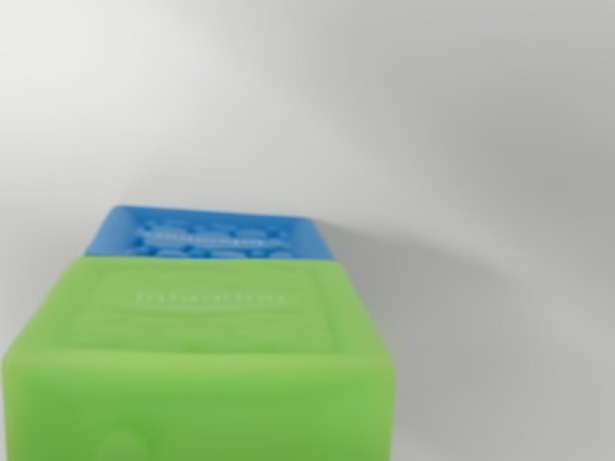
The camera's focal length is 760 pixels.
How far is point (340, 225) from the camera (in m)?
0.203
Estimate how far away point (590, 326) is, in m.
0.210
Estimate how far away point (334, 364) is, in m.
0.105
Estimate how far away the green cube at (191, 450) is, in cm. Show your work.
True size ≈ 5.2 cm
Edge pixels: (8, 450), (388, 450)
Size in pixels = 388 - 8 = 380 px
Depth = focal length × true size / size in pixels = 760 × 5.2 / 380 = 10.4 cm
